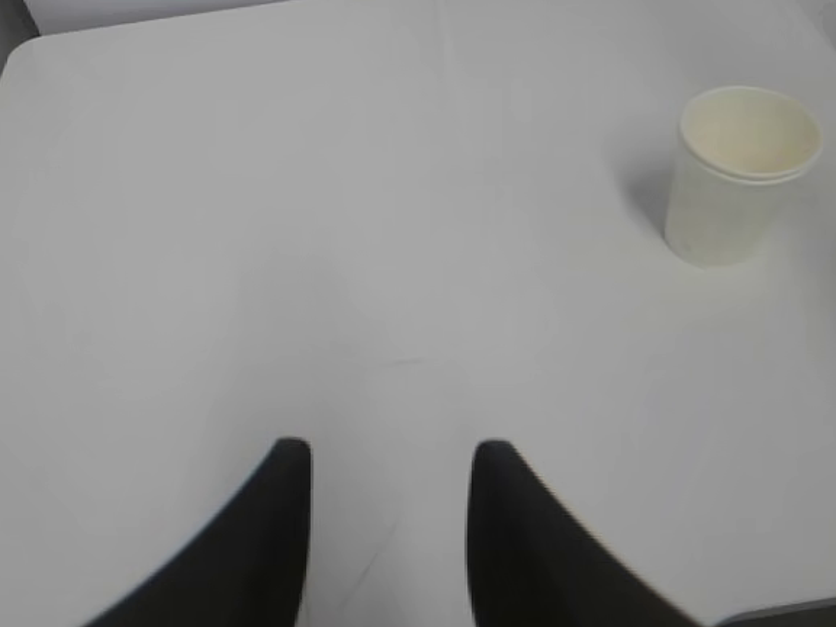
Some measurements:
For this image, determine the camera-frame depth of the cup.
approx. 413 millimeters
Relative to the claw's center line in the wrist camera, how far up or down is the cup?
up 3 millimeters
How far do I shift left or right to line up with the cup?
right 207 millimeters
